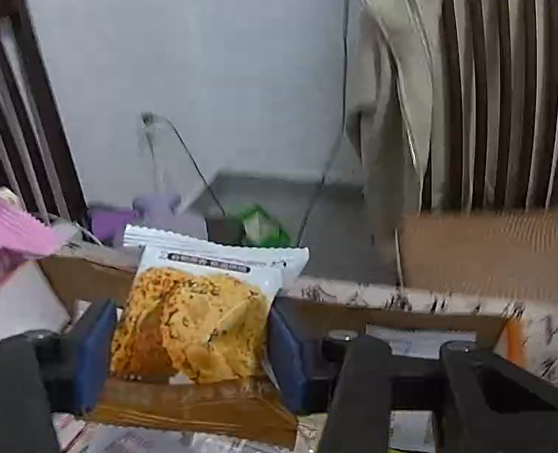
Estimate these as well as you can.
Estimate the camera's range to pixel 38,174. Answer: Pixel 38,174 sits about 101.2 cm away.
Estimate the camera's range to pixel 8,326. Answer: Pixel 8,326 sits about 32.7 cm away.
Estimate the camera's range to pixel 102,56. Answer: Pixel 102,56 sits about 122.1 cm away.
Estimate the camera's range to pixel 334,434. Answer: Pixel 334,434 sits about 6.9 cm away.
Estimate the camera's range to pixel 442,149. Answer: Pixel 442,149 sits about 96.4 cm away.
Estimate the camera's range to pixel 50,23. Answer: Pixel 50,23 sits about 103.1 cm away.
